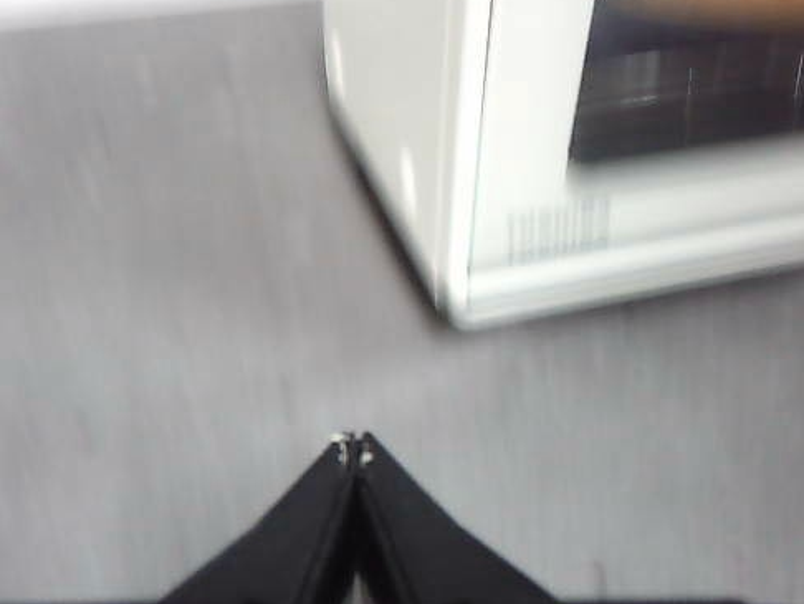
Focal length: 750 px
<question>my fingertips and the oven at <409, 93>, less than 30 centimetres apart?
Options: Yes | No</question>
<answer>Yes</answer>
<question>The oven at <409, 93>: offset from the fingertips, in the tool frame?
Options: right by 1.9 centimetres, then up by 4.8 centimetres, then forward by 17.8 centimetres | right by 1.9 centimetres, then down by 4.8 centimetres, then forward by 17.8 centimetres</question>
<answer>right by 1.9 centimetres, then up by 4.8 centimetres, then forward by 17.8 centimetres</answer>
